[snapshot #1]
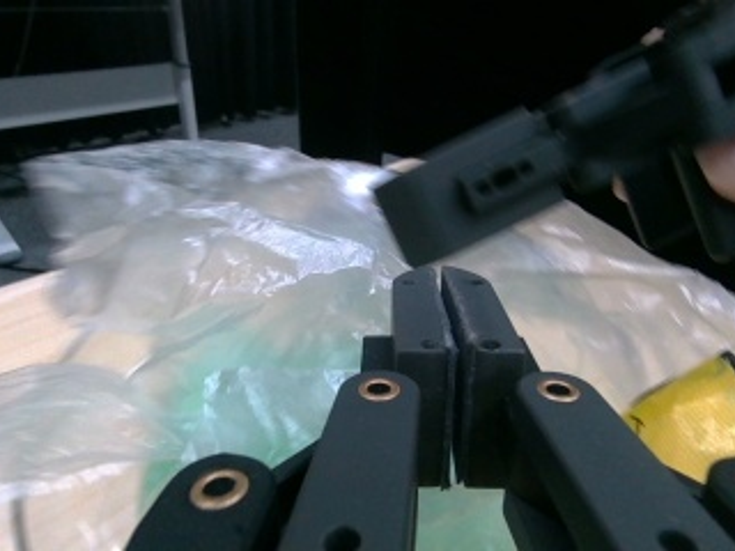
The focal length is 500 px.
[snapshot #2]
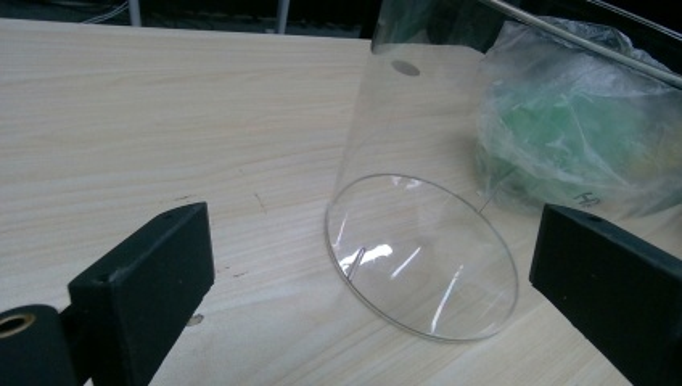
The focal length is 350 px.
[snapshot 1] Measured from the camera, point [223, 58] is 241.2 cm away.
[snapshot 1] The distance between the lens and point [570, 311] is 42.3 cm.
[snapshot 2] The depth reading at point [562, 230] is 8.9 cm.
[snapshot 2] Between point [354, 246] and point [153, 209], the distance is 12.4 cm.
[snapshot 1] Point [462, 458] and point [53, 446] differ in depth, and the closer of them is point [462, 458].
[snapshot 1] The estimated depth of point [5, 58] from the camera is 184.6 cm.
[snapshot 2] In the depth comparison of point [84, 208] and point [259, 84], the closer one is point [84, 208].
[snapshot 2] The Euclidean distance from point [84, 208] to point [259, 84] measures 20.1 cm.
